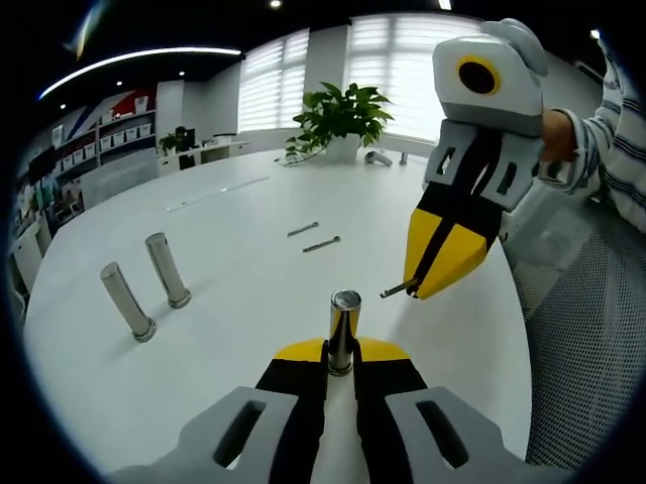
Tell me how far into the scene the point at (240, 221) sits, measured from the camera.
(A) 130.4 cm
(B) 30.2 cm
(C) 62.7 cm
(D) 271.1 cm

(B) 30.2 cm

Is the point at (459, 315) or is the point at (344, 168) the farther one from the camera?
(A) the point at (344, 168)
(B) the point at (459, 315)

(A) the point at (344, 168)

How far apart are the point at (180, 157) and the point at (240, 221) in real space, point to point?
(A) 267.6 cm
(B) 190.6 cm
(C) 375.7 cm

(C) 375.7 cm

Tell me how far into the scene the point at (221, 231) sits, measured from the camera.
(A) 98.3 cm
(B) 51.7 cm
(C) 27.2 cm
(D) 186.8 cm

(C) 27.2 cm

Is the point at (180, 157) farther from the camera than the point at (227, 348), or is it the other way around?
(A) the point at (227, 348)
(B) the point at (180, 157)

(B) the point at (180, 157)

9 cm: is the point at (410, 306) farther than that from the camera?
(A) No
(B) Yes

(B) Yes

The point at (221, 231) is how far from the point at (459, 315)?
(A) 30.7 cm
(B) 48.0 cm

(A) 30.7 cm

